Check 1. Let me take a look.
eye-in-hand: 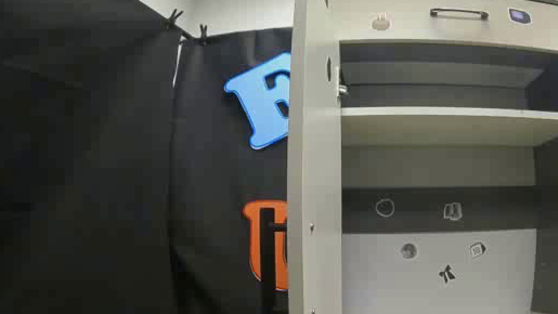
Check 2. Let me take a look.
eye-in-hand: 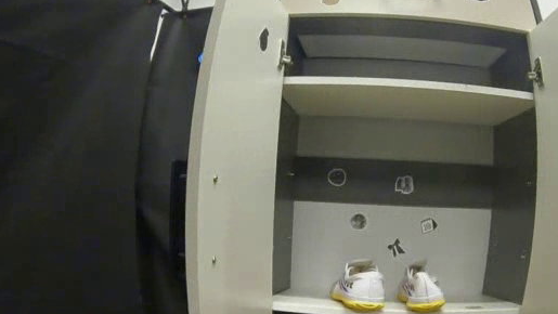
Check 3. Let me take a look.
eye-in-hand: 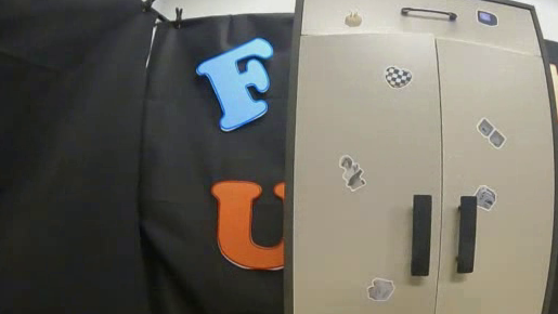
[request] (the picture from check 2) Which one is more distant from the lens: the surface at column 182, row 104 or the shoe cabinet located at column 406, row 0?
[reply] the surface at column 182, row 104
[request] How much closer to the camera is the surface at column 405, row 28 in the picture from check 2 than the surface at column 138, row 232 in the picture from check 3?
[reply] 44 cm
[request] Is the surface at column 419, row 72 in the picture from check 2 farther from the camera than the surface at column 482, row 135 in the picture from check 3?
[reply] yes
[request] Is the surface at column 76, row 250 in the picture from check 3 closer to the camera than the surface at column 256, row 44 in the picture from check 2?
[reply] no
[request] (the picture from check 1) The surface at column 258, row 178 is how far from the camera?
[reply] 94 cm
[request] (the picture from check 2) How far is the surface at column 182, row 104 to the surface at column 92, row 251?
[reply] 60 cm
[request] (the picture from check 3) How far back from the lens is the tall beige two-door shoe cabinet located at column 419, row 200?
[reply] 47 cm
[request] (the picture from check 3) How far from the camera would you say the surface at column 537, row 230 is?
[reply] 46 cm
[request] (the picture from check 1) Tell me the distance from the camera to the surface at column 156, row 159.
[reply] 102 cm
